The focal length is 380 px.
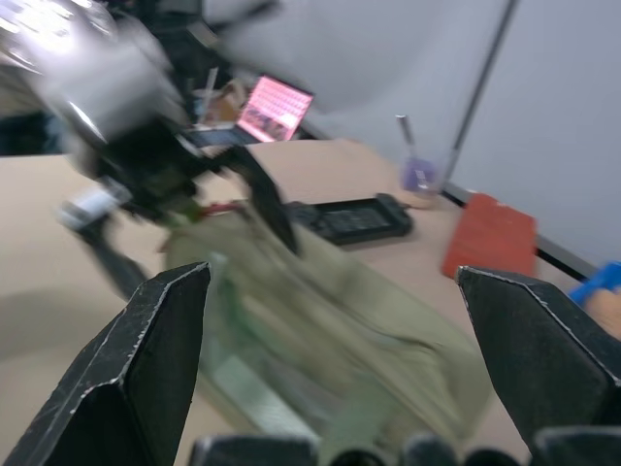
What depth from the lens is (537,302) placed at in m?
0.073

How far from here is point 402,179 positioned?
71.9 cm

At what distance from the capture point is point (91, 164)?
0.606 ft

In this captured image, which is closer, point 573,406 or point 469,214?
point 573,406

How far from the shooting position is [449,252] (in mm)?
540

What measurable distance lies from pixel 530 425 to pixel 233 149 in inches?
7.32

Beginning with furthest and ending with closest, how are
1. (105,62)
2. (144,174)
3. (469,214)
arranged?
(469,214)
(144,174)
(105,62)

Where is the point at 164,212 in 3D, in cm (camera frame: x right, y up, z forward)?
(-8.1, 1.2, 21.7)

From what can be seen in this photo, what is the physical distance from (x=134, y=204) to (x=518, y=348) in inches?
7.20

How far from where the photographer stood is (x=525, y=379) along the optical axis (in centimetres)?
7.5

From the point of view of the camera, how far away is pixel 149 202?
7.89 inches

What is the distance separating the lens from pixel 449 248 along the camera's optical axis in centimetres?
54.7

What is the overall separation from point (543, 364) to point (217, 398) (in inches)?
11.27

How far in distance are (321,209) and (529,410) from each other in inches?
20.33

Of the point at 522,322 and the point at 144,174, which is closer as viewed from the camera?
the point at 522,322

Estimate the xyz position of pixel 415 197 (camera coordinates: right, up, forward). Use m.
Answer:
(0.199, 0.067, 0.707)

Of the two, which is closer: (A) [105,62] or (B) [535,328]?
(B) [535,328]

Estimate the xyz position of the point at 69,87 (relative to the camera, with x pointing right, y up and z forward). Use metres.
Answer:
(-0.089, 0.054, 0.141)

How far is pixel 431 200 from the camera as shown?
28.08 inches

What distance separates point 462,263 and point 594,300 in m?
0.154

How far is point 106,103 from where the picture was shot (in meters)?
0.144

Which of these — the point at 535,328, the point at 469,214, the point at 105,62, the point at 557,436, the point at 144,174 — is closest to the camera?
the point at 557,436
